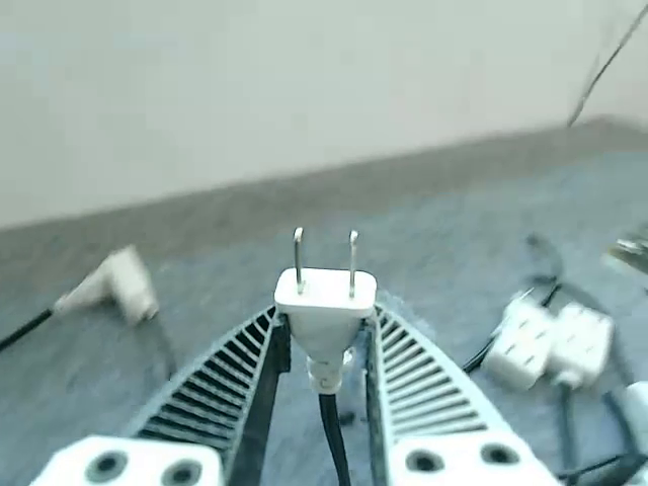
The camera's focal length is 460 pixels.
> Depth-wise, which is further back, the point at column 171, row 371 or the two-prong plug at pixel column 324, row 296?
The point at column 171, row 371, I'd say.
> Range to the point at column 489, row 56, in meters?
I'd say 0.488 m.
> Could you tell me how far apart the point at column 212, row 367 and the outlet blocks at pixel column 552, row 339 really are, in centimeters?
I get 25.5 cm.
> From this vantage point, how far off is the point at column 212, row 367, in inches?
The depth is 4.0 in.
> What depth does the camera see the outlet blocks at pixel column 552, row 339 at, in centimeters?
Roughly 28.9 cm.
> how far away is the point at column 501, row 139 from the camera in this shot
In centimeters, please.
It's 58.5 cm away.
